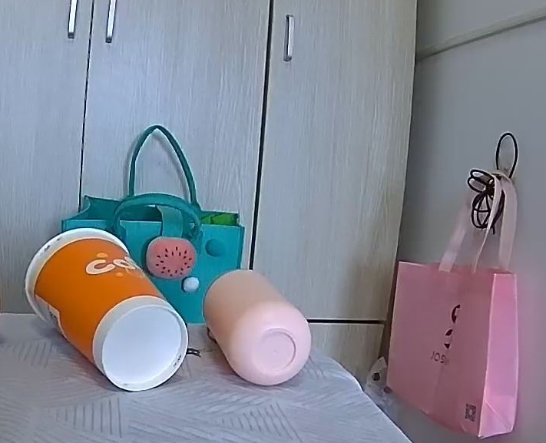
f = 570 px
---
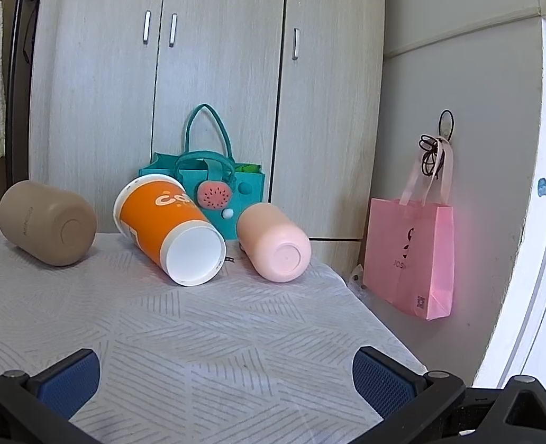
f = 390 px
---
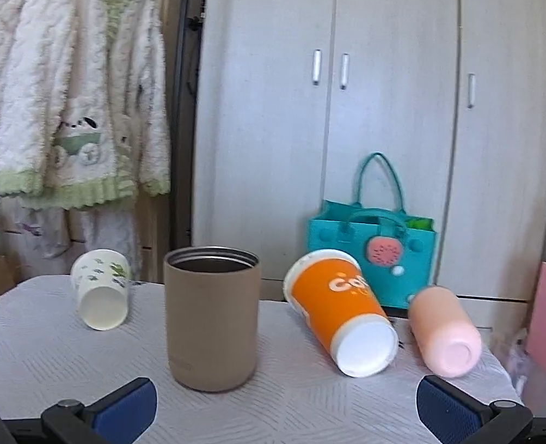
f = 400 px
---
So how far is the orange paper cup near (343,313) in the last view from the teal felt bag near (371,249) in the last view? Straight line: 55.1 centimeters.
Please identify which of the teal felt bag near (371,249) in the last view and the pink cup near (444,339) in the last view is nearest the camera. That would be the pink cup.
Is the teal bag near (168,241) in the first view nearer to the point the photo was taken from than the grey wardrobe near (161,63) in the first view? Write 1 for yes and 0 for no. 1
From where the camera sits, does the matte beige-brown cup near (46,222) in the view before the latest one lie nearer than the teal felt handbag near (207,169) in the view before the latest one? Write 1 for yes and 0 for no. 1
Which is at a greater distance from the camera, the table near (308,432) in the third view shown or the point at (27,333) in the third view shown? The point at (27,333) in the third view shown is the farther one.
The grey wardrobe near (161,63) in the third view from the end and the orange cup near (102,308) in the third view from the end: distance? It's about 83.4 centimeters.
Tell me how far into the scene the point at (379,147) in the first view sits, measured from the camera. 125.9 centimeters.
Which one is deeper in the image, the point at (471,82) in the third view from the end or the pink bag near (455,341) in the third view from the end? The point at (471,82) in the third view from the end is farther.
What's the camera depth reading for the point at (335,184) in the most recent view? It's 107.5 centimeters away.
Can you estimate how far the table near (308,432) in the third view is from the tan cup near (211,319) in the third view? Around 10.6 centimeters.
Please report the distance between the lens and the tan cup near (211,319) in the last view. About 27.9 centimeters.
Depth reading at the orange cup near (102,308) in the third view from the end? Approximately 33.0 centimeters.
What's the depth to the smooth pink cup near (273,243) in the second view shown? It's roughly 36.6 centimeters from the lens.
